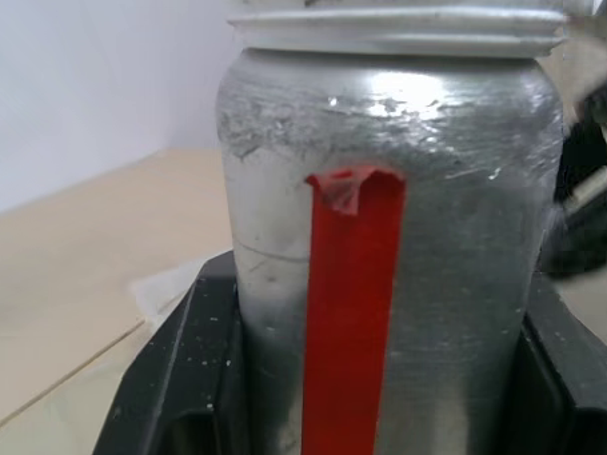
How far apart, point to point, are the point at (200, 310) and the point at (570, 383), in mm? 47 millimeters
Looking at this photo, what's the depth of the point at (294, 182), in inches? 2.3 inches
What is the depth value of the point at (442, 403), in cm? 6.5 centimeters
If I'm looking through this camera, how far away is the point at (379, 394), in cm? 6.3 centimeters
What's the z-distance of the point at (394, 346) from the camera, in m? 0.061 meters
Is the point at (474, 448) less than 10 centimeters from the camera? Yes
